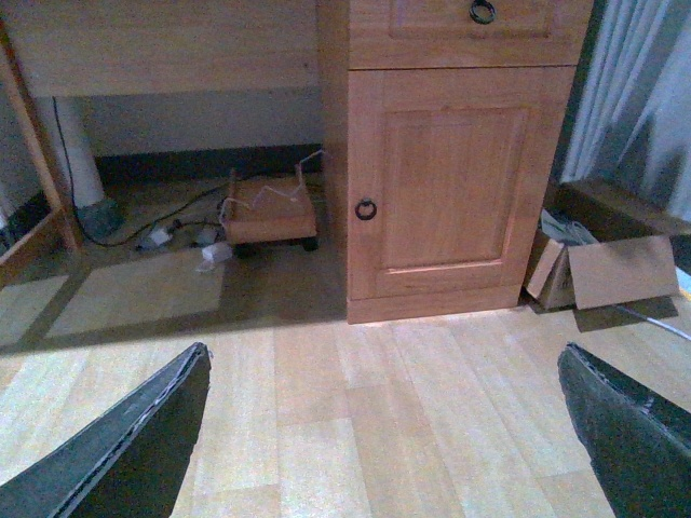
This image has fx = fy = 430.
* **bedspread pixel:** Not found.
* **the cupboard door at x=437, y=178 camera distance:** 81.9 cm.
